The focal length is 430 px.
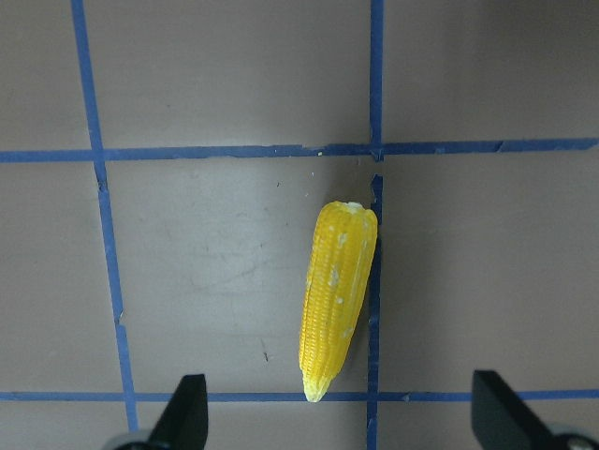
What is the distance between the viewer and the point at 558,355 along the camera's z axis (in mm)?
408

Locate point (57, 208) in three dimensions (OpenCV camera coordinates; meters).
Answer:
(-0.221, -0.014, 0.389)

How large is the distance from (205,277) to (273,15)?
23.2cm

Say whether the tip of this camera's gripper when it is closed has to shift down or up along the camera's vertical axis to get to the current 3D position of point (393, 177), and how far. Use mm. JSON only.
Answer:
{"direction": "up", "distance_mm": 98}

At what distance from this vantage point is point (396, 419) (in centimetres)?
43.3

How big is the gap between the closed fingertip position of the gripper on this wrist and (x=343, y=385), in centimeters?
28.5

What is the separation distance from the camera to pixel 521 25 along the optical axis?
13.26 inches

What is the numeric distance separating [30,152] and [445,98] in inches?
14.05

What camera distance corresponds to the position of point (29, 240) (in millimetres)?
397

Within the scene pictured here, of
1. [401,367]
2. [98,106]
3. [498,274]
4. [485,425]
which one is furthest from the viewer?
[401,367]

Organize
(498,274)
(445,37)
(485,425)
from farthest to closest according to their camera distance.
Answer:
(498,274), (445,37), (485,425)

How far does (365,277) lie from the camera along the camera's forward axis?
0.354 meters

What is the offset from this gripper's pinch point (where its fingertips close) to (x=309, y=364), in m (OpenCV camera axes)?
(-0.007, 0.061, 0.208)

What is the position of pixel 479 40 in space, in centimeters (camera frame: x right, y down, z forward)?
(13.9, -14.5, 34.1)

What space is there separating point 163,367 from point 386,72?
0.343m

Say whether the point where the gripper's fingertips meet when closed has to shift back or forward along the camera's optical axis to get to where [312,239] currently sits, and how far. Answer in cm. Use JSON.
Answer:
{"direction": "forward", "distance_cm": 22.9}

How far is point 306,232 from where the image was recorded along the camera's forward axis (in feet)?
1.272

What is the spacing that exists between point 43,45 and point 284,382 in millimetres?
367

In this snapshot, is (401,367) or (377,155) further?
(401,367)

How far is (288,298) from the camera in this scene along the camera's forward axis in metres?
0.405

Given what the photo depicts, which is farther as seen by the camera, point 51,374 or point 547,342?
point 51,374

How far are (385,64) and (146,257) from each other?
0.880ft

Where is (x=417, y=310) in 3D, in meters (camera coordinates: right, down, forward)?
(0.106, 0.080, 0.402)

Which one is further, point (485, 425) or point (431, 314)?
point (431, 314)

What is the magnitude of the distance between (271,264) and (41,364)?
10.10 inches

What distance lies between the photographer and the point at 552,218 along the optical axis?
0.375m

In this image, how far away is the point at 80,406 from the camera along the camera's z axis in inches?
17.40
